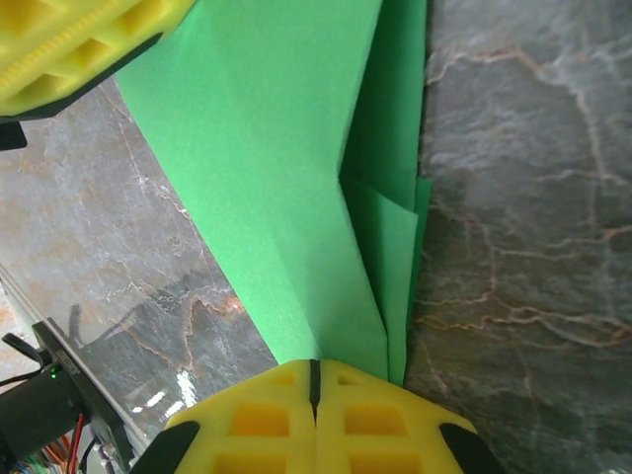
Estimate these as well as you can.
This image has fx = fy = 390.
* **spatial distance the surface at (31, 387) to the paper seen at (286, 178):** 15.7 in.
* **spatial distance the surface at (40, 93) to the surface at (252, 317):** 2.7 in.
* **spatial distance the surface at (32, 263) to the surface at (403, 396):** 14.6 in.
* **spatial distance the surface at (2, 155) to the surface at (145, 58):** 9.3 in.
